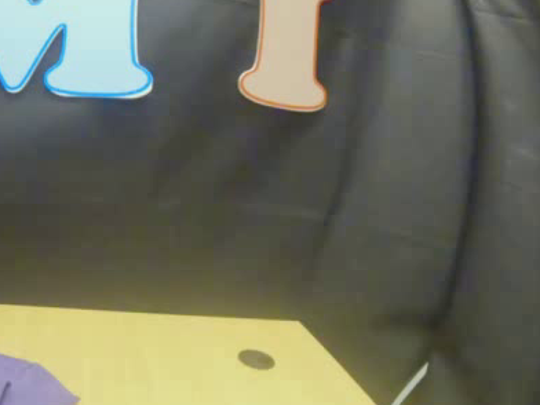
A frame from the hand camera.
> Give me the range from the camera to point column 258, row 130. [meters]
I'd estimate 0.674 meters.
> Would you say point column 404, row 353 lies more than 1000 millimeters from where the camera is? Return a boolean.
False
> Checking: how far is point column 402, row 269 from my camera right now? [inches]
28.7 inches or so.
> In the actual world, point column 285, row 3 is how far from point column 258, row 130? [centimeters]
It comes to 25.3 centimeters.
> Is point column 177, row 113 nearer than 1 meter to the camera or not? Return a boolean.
True
